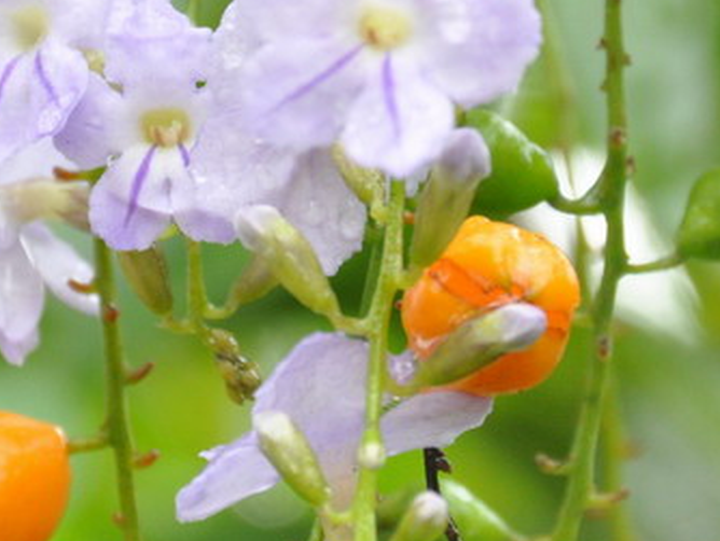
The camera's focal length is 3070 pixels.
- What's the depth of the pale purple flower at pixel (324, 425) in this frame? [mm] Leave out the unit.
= 179
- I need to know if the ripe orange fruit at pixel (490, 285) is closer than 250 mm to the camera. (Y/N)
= Y.
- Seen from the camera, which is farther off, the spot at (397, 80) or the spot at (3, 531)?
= spot at (3, 531)
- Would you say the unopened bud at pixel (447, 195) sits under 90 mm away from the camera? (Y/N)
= N.
